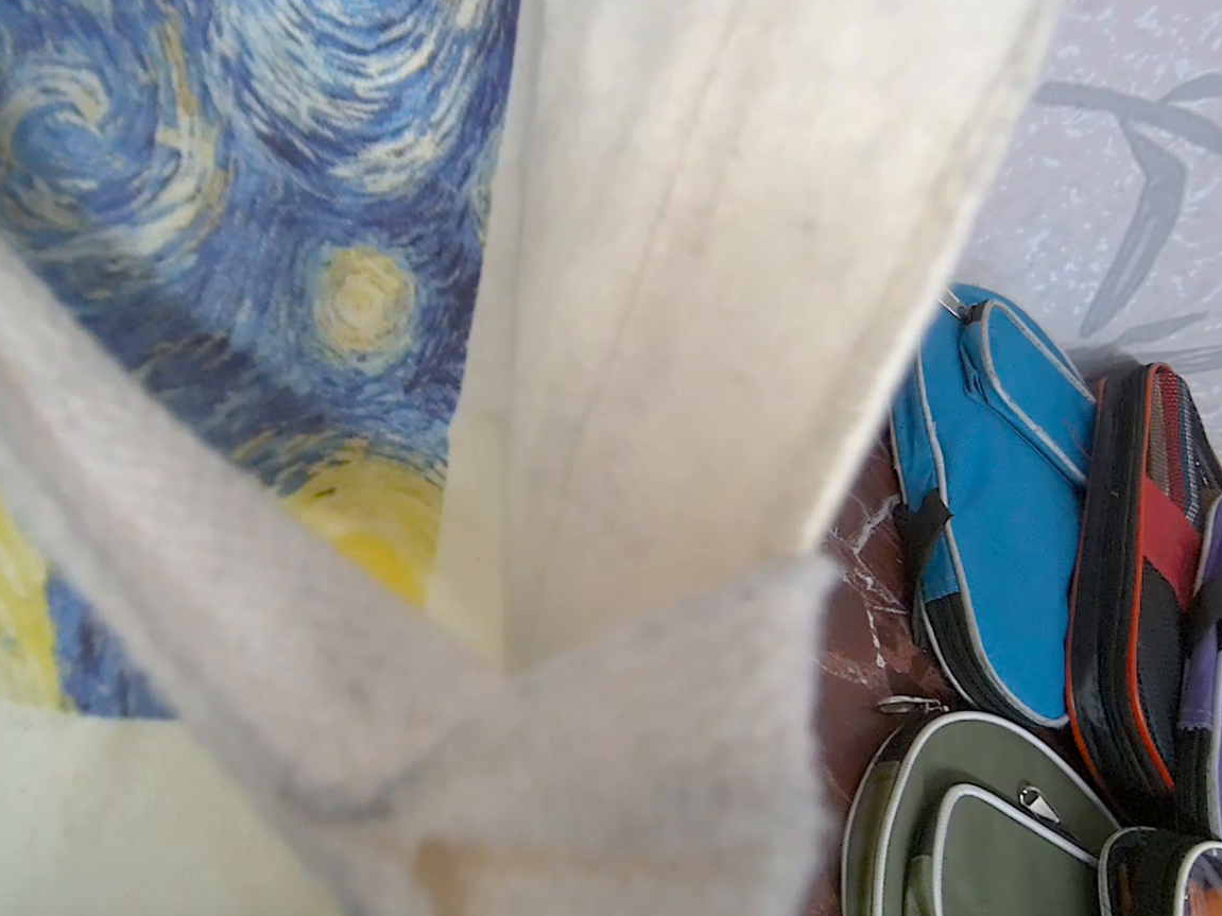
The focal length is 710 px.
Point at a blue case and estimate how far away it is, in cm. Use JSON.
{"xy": [990, 425], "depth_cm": 40.4}
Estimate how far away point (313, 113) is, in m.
0.13
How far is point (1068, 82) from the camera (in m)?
0.40
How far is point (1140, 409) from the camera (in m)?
0.44
